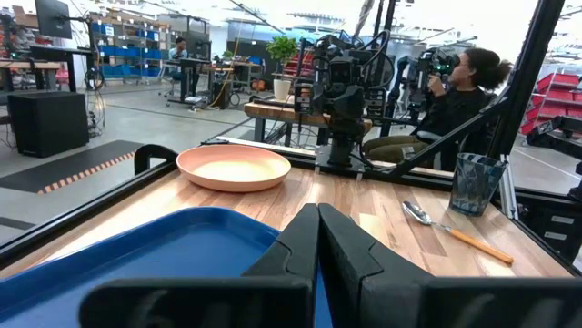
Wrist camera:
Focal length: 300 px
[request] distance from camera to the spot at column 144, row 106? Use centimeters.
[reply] Depth: 522.1 centimeters.
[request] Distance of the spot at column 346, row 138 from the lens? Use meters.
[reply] It's 0.745 meters away.
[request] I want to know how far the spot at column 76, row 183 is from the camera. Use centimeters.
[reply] The depth is 233.7 centimeters.
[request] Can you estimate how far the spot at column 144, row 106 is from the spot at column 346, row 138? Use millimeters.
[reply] approx 5371 millimeters
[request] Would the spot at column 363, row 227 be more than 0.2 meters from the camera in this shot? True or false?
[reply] True
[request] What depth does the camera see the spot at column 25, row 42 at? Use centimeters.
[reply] Looks like 321.2 centimeters.
